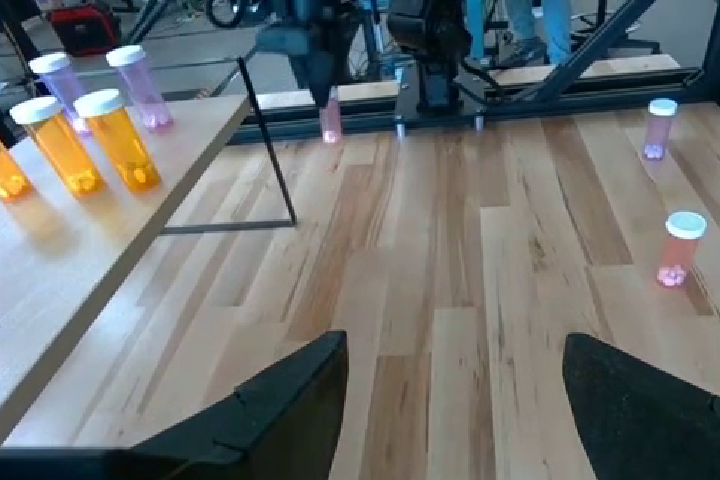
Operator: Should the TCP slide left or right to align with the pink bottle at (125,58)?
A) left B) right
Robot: A)
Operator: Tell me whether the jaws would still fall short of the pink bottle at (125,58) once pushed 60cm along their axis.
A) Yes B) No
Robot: B)
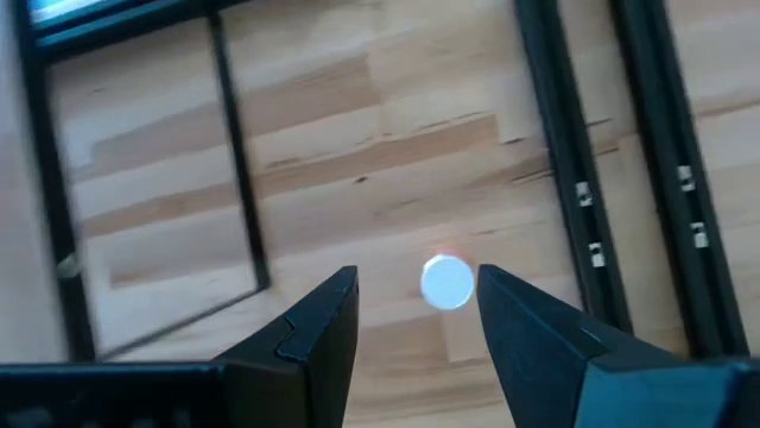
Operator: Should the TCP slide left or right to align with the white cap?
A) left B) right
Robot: B)
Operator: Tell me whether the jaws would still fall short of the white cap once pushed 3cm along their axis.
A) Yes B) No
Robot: A)
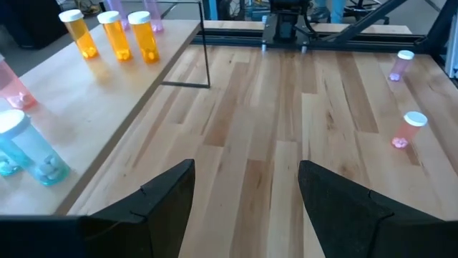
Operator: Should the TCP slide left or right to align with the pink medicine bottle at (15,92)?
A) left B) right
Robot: A)
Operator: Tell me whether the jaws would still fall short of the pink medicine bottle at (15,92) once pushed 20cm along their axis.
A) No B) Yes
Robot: A)
